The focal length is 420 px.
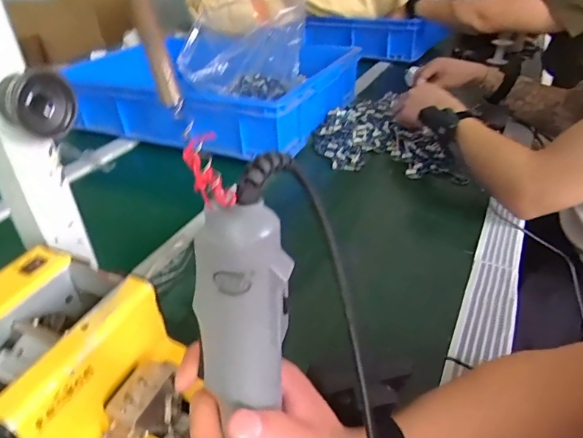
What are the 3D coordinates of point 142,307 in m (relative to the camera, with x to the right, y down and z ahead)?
(-0.114, 0.067, 0.324)

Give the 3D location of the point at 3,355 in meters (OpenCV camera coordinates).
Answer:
(-0.206, 0.097, 0.303)

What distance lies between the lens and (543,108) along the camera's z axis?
0.890 meters

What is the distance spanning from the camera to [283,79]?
93.8 centimetres

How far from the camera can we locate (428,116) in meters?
0.696

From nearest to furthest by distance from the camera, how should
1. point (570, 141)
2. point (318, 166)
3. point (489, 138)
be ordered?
1. point (570, 141)
2. point (489, 138)
3. point (318, 166)

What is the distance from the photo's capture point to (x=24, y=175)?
36.2cm

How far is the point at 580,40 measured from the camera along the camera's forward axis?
3.520 feet

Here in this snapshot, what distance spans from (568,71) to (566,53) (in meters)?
0.060

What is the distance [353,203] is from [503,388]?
425 millimetres

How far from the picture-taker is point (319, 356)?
0.648 meters

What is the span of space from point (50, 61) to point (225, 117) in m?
2.061

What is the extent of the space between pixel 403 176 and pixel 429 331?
26.9cm

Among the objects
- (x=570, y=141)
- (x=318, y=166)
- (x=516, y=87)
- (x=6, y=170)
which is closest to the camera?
(x=6, y=170)

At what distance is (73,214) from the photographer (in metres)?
0.411

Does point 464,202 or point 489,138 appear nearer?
point 489,138

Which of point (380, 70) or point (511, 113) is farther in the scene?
point (380, 70)

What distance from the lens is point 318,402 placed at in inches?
9.87

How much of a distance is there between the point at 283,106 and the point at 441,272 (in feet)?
1.249

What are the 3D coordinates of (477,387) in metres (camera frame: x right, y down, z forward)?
(0.143, 0.129, 0.326)

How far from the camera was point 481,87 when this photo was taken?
36.93 inches

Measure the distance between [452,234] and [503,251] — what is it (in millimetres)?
118

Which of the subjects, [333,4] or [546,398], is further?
[333,4]
